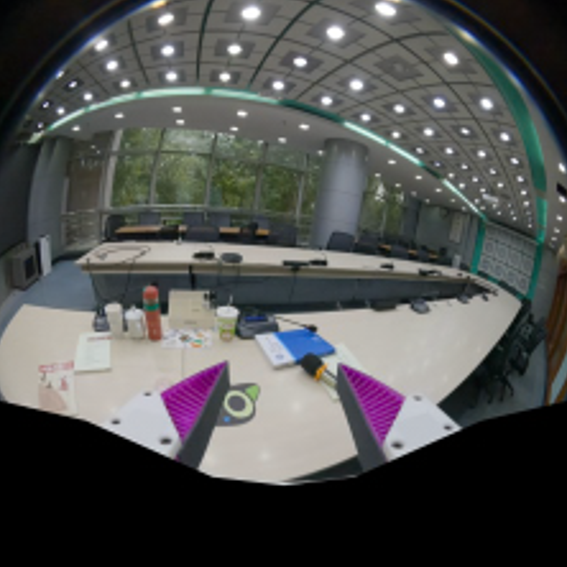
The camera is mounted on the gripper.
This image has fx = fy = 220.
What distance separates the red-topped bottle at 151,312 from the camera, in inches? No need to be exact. Around 30 inches
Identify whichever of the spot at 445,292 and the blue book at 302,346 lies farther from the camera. The spot at 445,292
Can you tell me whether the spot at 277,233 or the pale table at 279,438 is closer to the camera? The pale table at 279,438
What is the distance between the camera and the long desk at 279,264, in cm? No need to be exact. Around 216 centimetres
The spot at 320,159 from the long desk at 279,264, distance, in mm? Around 5029 millimetres
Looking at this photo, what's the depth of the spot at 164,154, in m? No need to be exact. Around 4.04 metres
